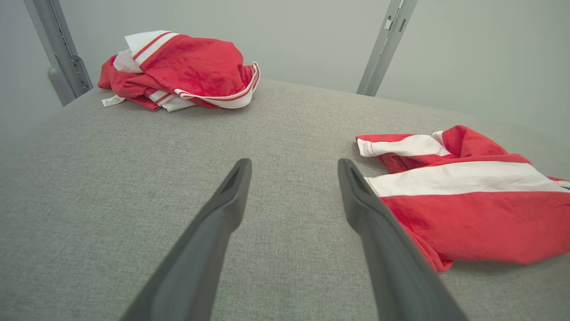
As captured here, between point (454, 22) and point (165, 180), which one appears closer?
point (165, 180)

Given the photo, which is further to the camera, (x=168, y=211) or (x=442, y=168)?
(x=442, y=168)

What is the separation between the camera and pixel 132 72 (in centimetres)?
30.0

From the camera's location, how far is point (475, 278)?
19.2 cm

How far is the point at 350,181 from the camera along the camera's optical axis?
8.8 cm

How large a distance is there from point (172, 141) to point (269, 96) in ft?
0.60

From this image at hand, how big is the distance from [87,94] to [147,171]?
230mm

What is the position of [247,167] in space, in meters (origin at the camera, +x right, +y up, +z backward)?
(-0.017, -0.006, -0.099)

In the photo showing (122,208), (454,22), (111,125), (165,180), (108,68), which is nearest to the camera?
(122,208)

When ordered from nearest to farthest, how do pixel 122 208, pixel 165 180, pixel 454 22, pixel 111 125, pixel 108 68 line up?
pixel 122 208, pixel 165 180, pixel 111 125, pixel 108 68, pixel 454 22

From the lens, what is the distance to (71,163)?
21.6cm

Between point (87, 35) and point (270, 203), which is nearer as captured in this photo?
point (270, 203)

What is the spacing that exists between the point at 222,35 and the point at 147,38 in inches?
17.25

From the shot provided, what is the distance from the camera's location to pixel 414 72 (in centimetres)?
73.2

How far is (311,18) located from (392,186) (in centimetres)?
59.8

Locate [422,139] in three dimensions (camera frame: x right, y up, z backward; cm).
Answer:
(15.7, 1.6, -24.6)

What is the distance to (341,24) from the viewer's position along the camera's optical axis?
64.1 cm

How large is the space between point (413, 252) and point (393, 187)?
6.59 inches

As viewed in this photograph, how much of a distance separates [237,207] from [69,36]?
95.0 cm

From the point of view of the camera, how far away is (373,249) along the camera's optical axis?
6.8cm

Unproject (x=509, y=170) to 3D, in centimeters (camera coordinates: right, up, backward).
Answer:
(23.4, -1.8, -21.8)

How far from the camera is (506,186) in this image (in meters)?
0.21

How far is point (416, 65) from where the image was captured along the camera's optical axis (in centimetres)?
71.7
